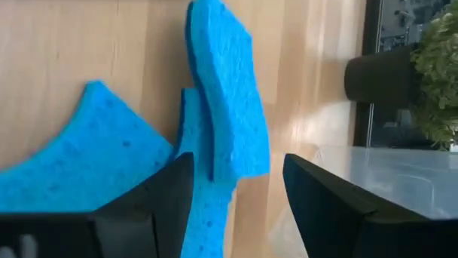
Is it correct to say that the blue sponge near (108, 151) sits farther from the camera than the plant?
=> no
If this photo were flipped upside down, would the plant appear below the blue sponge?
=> yes
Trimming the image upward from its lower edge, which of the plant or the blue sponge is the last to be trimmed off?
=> the plant
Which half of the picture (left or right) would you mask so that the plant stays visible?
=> left
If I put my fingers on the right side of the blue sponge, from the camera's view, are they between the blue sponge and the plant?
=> yes
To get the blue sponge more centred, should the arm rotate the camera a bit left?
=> yes
